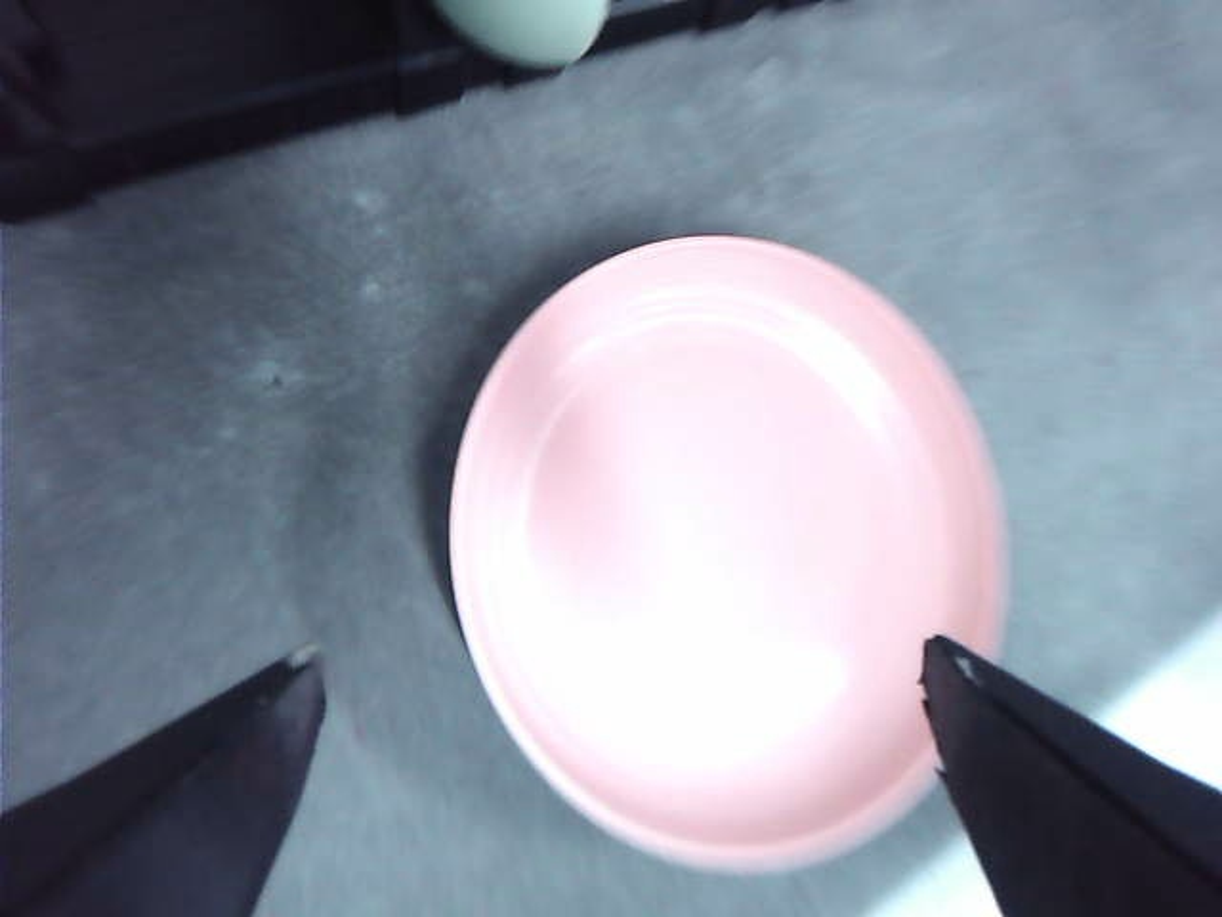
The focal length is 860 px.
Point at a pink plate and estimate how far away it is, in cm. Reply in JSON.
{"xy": [726, 545], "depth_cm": 30.9}
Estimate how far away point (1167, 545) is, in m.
0.392
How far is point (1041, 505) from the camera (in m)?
0.372
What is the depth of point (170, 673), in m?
0.250
